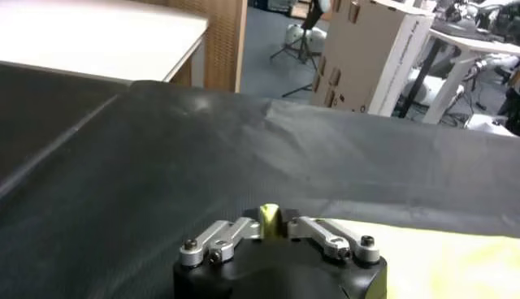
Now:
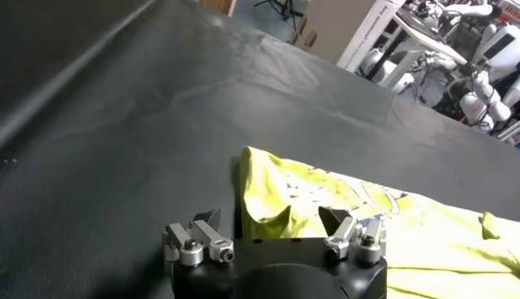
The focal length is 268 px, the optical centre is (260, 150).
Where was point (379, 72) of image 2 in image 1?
[421, 91]
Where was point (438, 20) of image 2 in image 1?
[474, 20]
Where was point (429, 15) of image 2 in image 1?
[462, 17]
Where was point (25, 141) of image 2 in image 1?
out of view
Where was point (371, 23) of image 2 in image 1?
[404, 44]
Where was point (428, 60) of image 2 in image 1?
[479, 64]
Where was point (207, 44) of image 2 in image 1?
[182, 145]
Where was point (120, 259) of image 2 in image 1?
out of view
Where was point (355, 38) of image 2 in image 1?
[388, 66]
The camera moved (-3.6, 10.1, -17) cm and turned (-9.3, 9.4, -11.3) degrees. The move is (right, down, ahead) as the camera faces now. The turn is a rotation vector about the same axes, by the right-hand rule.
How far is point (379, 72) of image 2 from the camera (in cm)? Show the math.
Match in image 1: (421, 91)
Lens distortion: small
With the camera's turn undone = (421, 91) rotated by (9.3, -9.4, 11.3) degrees = (383, 78)
Parallax in y = 78 - 72 = 6 px, too small to triangulate
Depth by eye ≈ 279.7 cm
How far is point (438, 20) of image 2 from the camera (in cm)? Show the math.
Match in image 1: (474, 20)
Lens distortion: small
With the camera's turn undone = (474, 20) rotated by (9.3, -9.4, 11.3) degrees = (446, 22)
Parallax in x = 446 - 438 = 8 px, too small to triangulate
Depth by eye ≈ 248.8 cm
